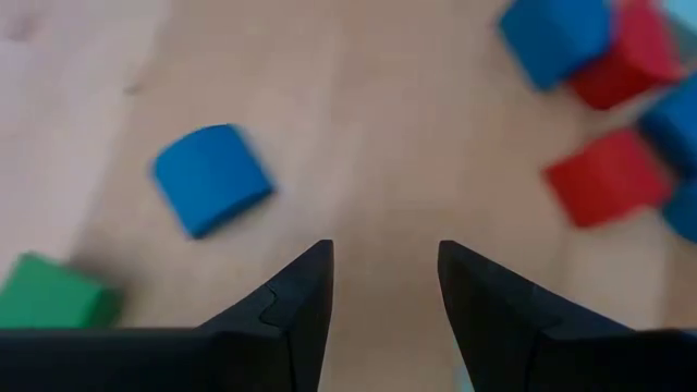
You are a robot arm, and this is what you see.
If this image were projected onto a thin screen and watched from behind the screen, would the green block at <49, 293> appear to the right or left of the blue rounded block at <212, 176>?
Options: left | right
right
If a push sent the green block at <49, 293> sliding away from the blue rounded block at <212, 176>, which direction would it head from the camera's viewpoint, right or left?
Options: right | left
left
